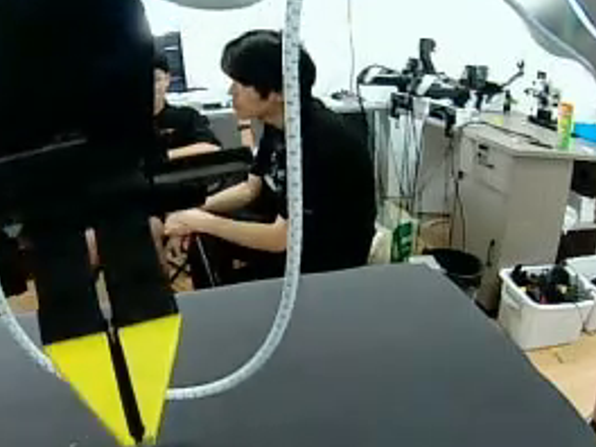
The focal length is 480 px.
1. is the surface at 531,177 closer than 3 m to the camera
Answer yes or no.
Yes.
2. How far is the surface at 466,102 from where the picture was taken, in m? Reply in plain English.
Close to 2.01 m.
3. Estimate the camera's range to the surface at 283,423. (Unit: m) Reply in plain English.
The camera is 0.40 m from the surface at 283,423.
4. What depth does the camera see the surface at 445,10 at, in m? Reply in plain English.
Maybe 2.76 m.
5. What distance separates the surface at 542,290 from the surface at 522,391, in m? Reply in plain English.
It's about 1.52 m.
6. Of the surface at 522,391 and the surface at 542,290, which lies nearer to the camera? Reply in plain English.
The surface at 522,391, I think.
7. What's the camera depth reading for the surface at 461,145, in m? Reply in plain English.
It's roughly 2.02 m from the lens.
